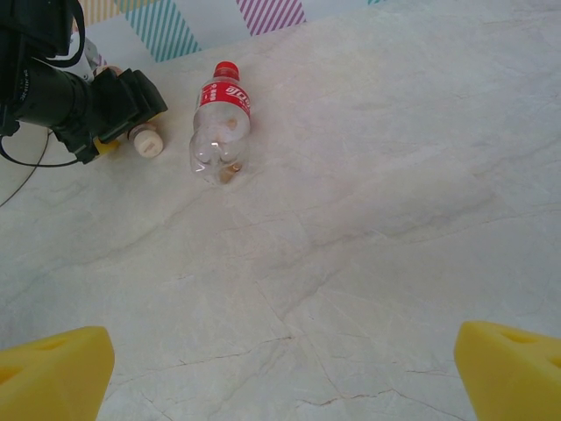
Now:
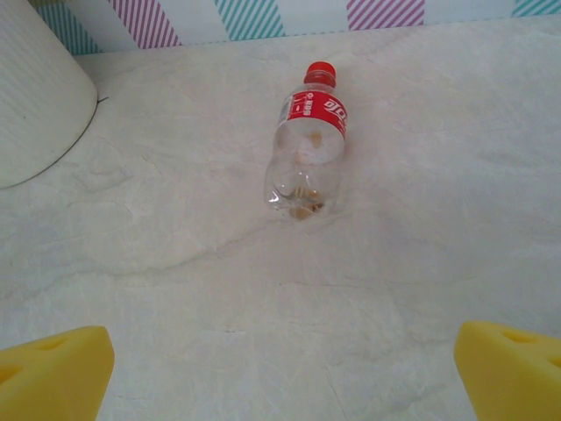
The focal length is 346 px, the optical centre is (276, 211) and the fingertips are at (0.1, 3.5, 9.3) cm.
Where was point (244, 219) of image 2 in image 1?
[183, 195]
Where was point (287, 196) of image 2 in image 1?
[206, 162]
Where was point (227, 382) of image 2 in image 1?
[184, 314]
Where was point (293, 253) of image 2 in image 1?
[223, 209]
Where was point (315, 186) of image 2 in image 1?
[225, 149]
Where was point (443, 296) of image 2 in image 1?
[334, 210]
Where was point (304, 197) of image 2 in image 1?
[220, 161]
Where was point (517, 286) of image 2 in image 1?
[383, 190]
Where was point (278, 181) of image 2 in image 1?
[197, 152]
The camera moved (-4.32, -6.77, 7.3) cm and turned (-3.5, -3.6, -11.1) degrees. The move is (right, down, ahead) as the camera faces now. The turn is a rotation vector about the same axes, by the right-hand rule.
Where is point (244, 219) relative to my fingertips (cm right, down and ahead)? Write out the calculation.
Match in image 1: (183, 195)
Lens distortion: small
Corrected for the turn = (183, 195) rotated by (3.5, 3.6, 11.1) degrees = (212, 159)
Shift in y = 159 - 219 = -60 px
Pixels from centre = 159 - 211 = -52 px
Depth = (focal length * move down - pixels from centre * move ahead) / shift = (346 * (-6.77) - (-52) * 7.3) / (-60) = (-2342.42 - (-379.6)) / (-60) = -1962.82 / (-60) = 32.7 cm
Right of the camera = (x - centre x) * depth / focal length = (244 - 276) * 32.7 / 346 = -3.0 cm
Down from the camera = (y - centre y) * depth / focal length = (219 - 211) * 32.7 / 346 = 0.8 cm
Offset = (right, down, depth) - fingertips = (-3.0, 0.8, 32.7) - (0.1, 3.5, 9.3) = (-3.1, -2.7, 23.4) cm
Between the fingers? no
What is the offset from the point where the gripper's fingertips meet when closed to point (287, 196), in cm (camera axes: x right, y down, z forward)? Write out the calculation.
Match in image 1: (206, 162)
Lens distortion: small
Corrected for the turn = (206, 162) rotated by (3.5, 3.6, 11.1) degrees = (240, 130)
Shift in y = 130 - 196 = -66 px
Pixels from centre = 130 - 211 = -81 px
Depth = (focal length * move down - pixels from centre * move ahead) / shift = (346 * (-6.77) - (-81) * 7.3) / (-66) = (-2342.42 - (-591.3)) / (-66) = -1751.12 / (-66) = 26.5 cm
Right of the camera = (x - centre x) * depth / focal length = (287 - 276) * 26.5 / 346 = 0.8 cm
Down from the camera = (y - centre y) * depth / focal length = (196 - 211) * 26.5 / 346 = -1.1 cm
Offset = (right, down, depth) - fingertips = (0.8, -1.1, 26.5) - (0.1, 3.5, 9.3) = (0.7, -4.6, 17.2) cm
Between the fingers? no
